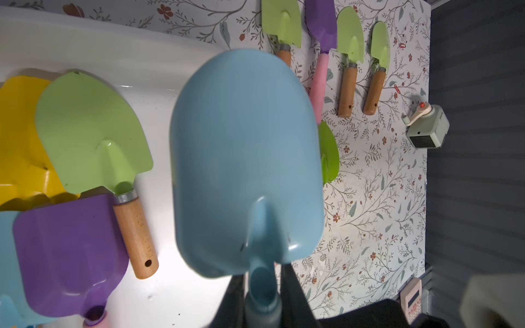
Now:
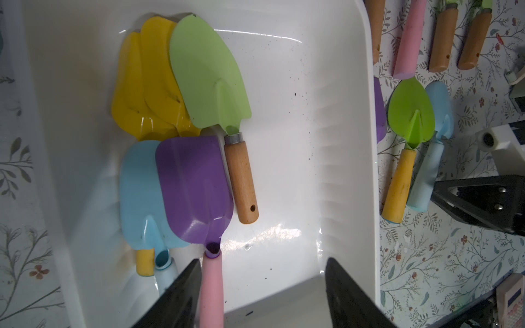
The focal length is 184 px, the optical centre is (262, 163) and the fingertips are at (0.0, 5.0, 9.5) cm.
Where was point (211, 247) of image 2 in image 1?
[94, 313]
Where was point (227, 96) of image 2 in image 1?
[116, 154]
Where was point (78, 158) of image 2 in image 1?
out of view
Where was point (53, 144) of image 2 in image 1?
out of view
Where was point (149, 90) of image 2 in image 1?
[7, 157]
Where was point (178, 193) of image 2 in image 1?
[42, 269]
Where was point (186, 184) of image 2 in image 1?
[53, 258]
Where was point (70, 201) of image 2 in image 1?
out of view
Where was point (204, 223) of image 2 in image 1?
[79, 293]
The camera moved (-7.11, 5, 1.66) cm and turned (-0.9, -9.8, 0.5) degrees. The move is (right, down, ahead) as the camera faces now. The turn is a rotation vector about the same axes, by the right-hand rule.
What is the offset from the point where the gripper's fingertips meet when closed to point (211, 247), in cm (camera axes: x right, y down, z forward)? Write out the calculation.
Match in image 1: (94, 313)
Lens distortion: small
With the camera's turn undone = (94, 313) rotated by (0.9, 9.8, -0.5) degrees = (147, 292)
Parallax in x = 147 - 211 = -64 px
Pixels from centre = 147 - 262 = -115 px
Depth = (focal length * move right - pixels from centre * move ahead) / parallax = (184 * (-7.11) - (-115) * 1.66) / (-64) = (-1308.24 - (-190.9)) / (-64) = -1117.34 / (-64) = 17.5 cm
Right of the camera: about -4.8 cm
Down from the camera: about 7.5 cm
Offset = (right, down, depth) - fingertips = (-4.8, 7.5, 17.5) - (0.0, 5.0, 9.5) = (-4.8, 2.5, 8.0) cm
Is that point where the fingertips would close? no
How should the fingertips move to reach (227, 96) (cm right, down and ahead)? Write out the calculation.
Match in image 1: (116, 154)
Lens distortion: small
With the camera's turn undone = (116, 154) rotated by (0.9, 9.8, -0.5) degrees = (161, 153)
Parallax in x = 161 - 227 = -66 px
Pixels from centre = 161 - 262 = -101 px
Depth = (focal length * move right - pixels from centre * move ahead) / parallax = (184 * (-7.11) - (-101) * 1.66) / (-66) = (-1308.24 - (-167.66)) / (-66) = -1140.58 / (-66) = 17.3 cm
Right of the camera: about -3.3 cm
Down from the camera: about -5.9 cm
Offset = (right, down, depth) - fingertips = (-3.3, -5.9, 17.3) - (0.0, 5.0, 9.5) = (-3.3, -10.9, 7.8) cm
Is that point where the fingertips would close? no
